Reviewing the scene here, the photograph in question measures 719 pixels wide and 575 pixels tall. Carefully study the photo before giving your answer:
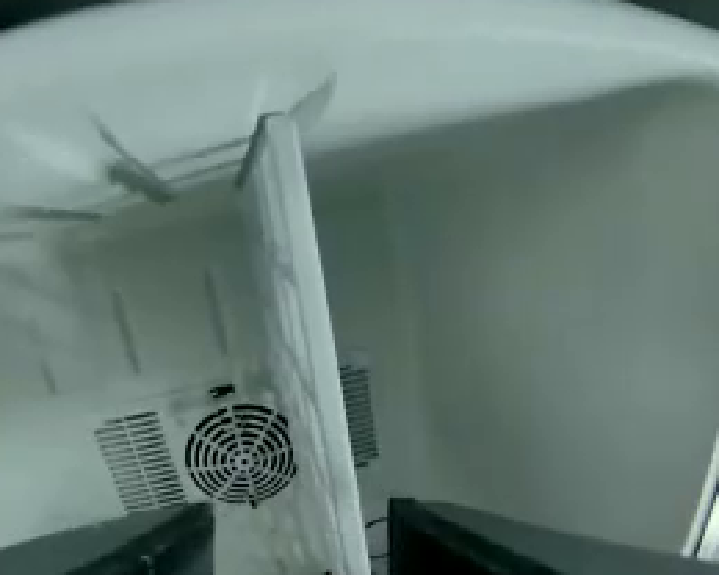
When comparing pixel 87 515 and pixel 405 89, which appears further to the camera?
pixel 87 515

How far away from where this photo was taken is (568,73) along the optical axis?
0.097 meters

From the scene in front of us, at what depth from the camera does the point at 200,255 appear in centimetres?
24.6

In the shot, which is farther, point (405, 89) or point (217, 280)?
point (217, 280)

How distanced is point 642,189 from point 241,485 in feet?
0.959

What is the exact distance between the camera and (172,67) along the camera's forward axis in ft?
0.195

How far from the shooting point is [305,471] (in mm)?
290

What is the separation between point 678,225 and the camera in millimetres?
113

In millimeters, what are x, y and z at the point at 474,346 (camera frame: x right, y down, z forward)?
(66, 33, 235)

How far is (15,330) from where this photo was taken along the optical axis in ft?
0.698

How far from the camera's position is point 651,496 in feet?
0.434

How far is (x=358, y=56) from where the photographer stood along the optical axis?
0.073m

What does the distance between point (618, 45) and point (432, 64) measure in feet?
0.140

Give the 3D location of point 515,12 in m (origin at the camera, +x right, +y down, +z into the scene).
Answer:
(0.029, -0.049, 0.066)

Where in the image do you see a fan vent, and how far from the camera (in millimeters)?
[241, 449], 271 millimeters

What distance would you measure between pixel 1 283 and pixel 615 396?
330 mm

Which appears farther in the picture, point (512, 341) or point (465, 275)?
point (465, 275)

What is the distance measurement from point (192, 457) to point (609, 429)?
25.0 cm

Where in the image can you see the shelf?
[288,327]
